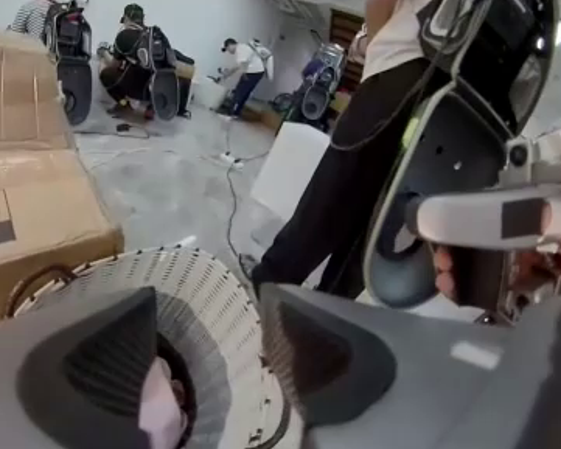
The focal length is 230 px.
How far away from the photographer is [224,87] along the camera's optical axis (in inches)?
127.12

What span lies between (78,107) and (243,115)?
10.232 ft

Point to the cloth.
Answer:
(160, 410)

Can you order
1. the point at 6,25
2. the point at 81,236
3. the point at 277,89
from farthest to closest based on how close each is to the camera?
the point at 277,89
the point at 6,25
the point at 81,236

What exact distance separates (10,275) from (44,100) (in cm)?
43.5

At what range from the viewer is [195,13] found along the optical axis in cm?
232.4

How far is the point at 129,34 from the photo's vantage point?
1.19 meters

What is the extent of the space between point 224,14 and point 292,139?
3.12 meters

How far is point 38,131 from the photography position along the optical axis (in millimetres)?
301

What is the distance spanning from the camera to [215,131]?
98.88 inches

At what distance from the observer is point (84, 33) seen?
80.1 centimetres

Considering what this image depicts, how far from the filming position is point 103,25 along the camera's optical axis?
1458mm

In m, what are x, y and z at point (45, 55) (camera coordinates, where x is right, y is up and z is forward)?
(-0.551, 0.406, 0.280)

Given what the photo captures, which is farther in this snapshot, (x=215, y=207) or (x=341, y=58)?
(x=341, y=58)

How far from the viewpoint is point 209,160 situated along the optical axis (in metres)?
1.79

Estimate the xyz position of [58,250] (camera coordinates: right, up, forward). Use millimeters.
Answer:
(-291, -53, 228)

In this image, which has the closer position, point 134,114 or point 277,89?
point 134,114

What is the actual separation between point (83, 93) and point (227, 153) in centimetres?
134.4
